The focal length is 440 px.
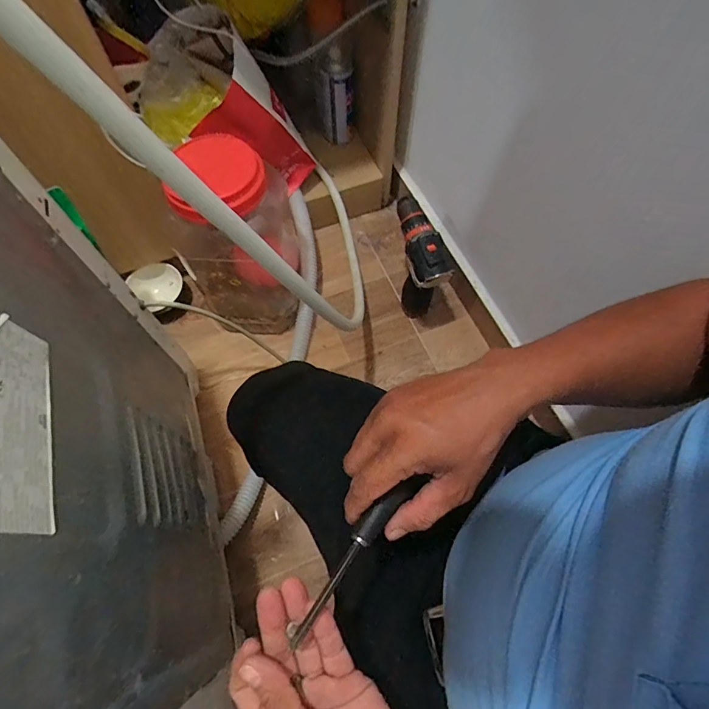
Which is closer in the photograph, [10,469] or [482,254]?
[10,469]

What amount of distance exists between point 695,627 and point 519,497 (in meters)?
0.16

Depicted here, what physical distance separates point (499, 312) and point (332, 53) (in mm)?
556

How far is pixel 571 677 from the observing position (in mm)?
228

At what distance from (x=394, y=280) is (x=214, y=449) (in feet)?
1.63

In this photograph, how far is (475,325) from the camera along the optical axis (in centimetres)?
86.8

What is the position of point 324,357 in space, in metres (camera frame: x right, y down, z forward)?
(-0.058, 0.005, 0.847)

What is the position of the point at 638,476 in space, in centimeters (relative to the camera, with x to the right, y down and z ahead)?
(15.8, 6.8, 24.5)

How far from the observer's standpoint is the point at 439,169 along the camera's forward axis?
1049mm

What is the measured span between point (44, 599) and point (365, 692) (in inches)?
8.31

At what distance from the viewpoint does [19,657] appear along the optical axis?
22.0 centimetres

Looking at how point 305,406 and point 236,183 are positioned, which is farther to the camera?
point 236,183

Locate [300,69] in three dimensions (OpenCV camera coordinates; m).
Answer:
(-0.106, -0.560, 0.864)

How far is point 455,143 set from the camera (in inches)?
37.27

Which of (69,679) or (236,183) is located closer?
(69,679)

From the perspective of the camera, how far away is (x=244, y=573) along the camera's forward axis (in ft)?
2.28

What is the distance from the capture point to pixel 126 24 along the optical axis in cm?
74.6

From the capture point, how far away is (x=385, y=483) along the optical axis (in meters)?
0.29

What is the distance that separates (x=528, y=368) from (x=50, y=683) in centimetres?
34.8

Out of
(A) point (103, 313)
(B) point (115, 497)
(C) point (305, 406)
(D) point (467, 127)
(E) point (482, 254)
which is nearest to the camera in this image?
(B) point (115, 497)

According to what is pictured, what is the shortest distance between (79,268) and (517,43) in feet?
1.88

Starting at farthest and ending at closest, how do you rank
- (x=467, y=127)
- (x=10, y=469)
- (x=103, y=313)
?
(x=467, y=127) → (x=103, y=313) → (x=10, y=469)

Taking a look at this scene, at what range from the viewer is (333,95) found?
867mm
